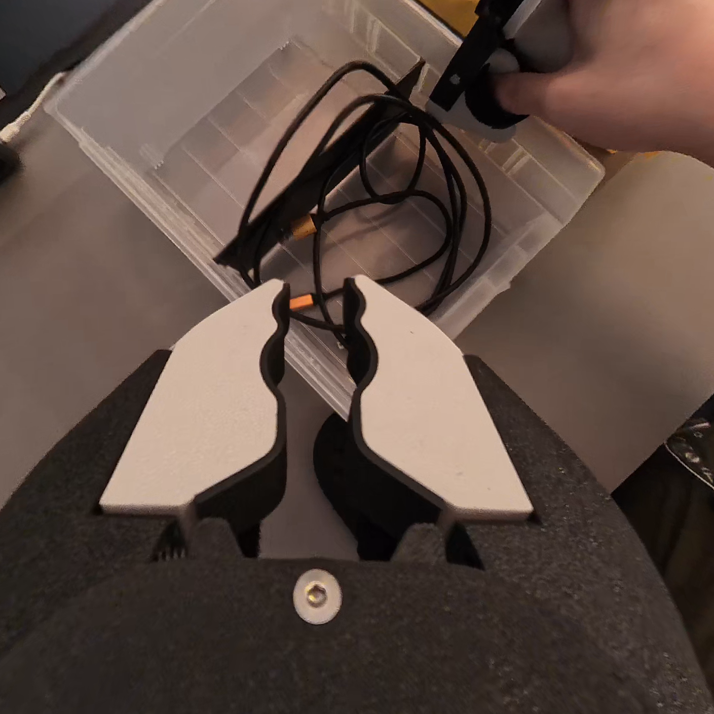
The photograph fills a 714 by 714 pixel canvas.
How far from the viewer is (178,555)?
2.59 inches

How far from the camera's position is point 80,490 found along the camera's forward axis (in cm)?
6.4

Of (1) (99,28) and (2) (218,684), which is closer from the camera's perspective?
(2) (218,684)

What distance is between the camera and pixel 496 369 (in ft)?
1.14

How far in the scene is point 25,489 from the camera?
63 millimetres

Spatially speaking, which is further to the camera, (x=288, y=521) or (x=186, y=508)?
(x=288, y=521)

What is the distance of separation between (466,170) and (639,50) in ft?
0.56

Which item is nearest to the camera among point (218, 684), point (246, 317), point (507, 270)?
point (218, 684)

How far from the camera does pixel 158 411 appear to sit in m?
0.08

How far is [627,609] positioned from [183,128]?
39.5cm

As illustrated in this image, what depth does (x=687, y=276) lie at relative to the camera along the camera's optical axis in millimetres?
353

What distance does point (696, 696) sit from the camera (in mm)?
54

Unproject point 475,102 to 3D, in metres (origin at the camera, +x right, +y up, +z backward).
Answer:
(0.070, 0.155, -0.235)

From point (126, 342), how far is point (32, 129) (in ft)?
0.70

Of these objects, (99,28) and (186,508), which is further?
(99,28)

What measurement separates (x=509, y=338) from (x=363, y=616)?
323mm

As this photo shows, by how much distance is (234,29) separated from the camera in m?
0.28

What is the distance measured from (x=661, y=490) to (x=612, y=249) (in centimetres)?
24.5

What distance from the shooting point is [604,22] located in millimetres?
176

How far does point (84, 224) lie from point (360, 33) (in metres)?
0.28

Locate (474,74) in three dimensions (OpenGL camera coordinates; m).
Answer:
(0.062, 0.155, -0.209)

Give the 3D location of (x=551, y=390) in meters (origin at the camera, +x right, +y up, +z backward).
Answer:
(0.153, -0.021, -0.350)

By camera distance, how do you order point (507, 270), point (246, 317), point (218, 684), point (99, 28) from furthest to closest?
point (99, 28), point (507, 270), point (246, 317), point (218, 684)
